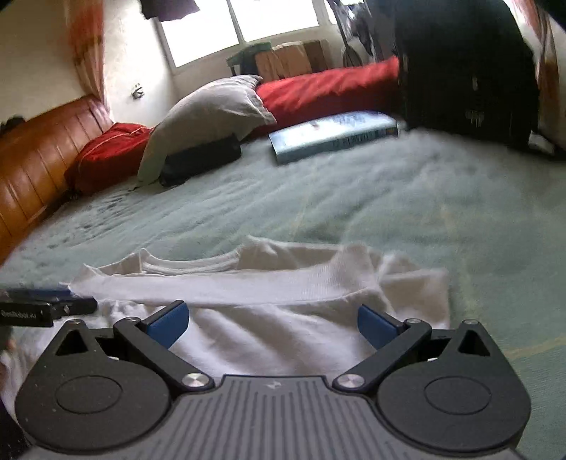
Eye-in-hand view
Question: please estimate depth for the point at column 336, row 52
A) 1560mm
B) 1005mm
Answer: A

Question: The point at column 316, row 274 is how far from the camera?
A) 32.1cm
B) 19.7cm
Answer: B

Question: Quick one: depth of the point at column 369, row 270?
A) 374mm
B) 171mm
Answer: B

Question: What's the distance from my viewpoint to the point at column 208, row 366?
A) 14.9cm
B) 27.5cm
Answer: A

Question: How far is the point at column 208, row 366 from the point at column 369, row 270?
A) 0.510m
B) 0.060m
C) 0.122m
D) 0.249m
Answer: C

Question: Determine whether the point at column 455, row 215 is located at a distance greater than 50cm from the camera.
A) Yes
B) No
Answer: B

